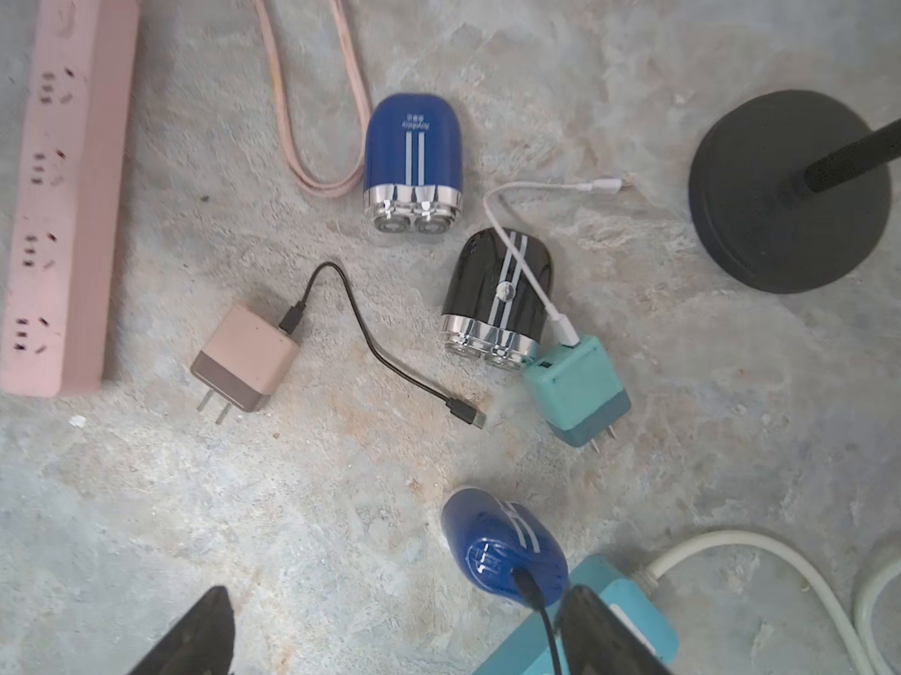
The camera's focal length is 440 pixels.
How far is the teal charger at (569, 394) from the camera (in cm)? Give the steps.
Physical size ~ 4.5 cm
Opposite edges: (539, 411), (614, 370)
Apparent size = sqrt((614 - 539)**2 + (411 - 370)**2) = 85 px
Depth = focal length * physical size / apparent size = 440 * 4.5 / 85 = 23.3 cm
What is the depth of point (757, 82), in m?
0.284
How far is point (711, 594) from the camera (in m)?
0.263
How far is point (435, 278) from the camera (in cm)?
27.3
